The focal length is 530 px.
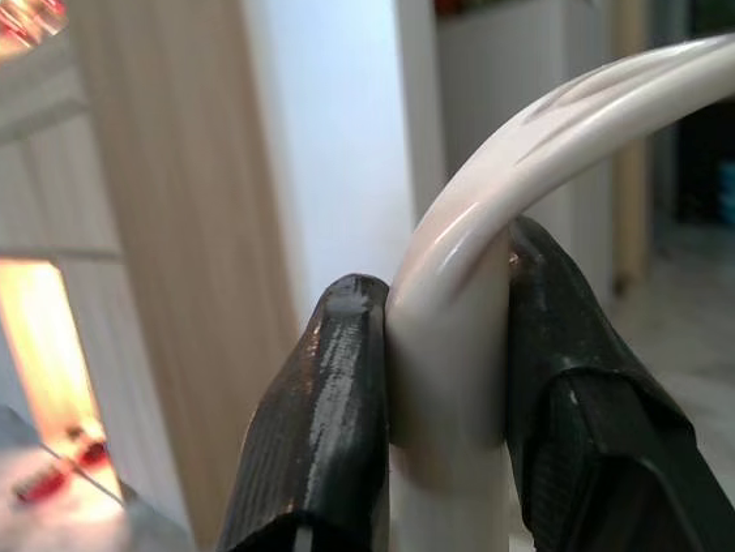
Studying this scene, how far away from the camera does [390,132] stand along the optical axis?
3.599 feet

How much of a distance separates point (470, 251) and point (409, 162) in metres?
1.05

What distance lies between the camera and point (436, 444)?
81 mm

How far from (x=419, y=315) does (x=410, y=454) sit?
27 mm

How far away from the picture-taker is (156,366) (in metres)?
1.13

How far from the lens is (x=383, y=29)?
3.496 feet

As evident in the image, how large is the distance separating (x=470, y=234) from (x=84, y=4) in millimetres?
1206

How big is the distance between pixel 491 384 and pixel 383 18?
1.12 meters

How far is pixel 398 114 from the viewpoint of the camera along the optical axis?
3.546 ft

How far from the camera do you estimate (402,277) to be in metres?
0.08

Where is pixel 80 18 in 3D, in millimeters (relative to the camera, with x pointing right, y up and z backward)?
(-543, 487, -996)

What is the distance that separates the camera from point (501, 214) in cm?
6.9

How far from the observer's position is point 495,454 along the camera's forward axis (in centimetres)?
8.2

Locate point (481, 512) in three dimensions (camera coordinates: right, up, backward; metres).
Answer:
(0.019, -0.039, -0.087)

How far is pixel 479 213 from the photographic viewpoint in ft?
0.23

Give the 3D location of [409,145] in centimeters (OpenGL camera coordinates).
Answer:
(8.5, 26.8, -108.4)

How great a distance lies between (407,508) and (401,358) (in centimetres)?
3.1
